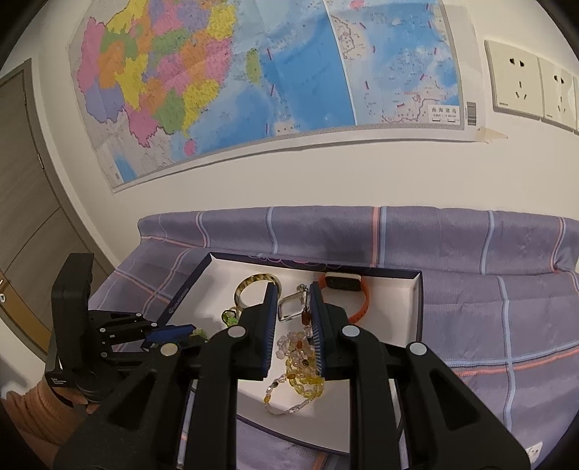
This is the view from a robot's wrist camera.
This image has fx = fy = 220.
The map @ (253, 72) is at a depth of 8.9 inches.
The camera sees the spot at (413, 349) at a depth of 2.5 inches.
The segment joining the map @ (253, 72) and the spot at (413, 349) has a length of 12.2 inches.
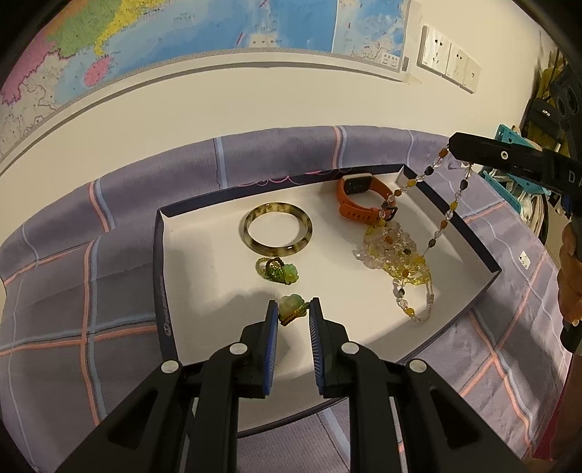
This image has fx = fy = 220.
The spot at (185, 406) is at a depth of 2.2 inches.
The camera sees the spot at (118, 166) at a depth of 7.9 inches.
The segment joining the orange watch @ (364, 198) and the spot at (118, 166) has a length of 12.1 inches.
